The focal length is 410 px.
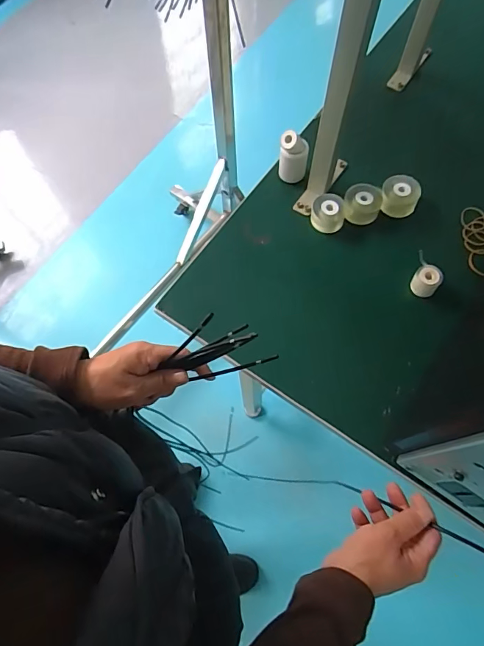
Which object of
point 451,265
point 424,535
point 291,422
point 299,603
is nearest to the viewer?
point 299,603

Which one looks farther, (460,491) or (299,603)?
(460,491)

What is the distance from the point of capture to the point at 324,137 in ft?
1.869

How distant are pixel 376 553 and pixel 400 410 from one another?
20.2cm

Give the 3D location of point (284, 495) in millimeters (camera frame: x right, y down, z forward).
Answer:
(110, 450, 1082)

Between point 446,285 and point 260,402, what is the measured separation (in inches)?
28.97

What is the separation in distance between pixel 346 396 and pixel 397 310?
0.485 feet

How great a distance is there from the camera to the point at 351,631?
337mm

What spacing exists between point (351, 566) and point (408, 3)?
38.16 inches

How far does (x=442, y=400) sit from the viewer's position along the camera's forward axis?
51.3 cm

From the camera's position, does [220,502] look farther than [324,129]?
Yes

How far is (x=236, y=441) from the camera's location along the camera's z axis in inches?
42.91

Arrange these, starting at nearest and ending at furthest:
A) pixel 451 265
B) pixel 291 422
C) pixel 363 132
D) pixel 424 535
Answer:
pixel 424 535
pixel 451 265
pixel 363 132
pixel 291 422

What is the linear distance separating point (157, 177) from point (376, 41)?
1205 millimetres

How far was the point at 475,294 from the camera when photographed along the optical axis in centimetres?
57.1

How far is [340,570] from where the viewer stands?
361 mm

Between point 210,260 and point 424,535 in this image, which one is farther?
point 210,260

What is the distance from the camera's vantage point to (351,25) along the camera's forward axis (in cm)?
43.2

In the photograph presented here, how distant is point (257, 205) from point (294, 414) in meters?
0.753

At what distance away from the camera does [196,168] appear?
5.851 feet

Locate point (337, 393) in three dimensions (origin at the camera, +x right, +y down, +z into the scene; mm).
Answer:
(127, 94, 553)

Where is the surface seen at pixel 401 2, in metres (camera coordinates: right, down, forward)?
(0.303, -0.609, 0.789)

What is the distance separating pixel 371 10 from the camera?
42.1 centimetres
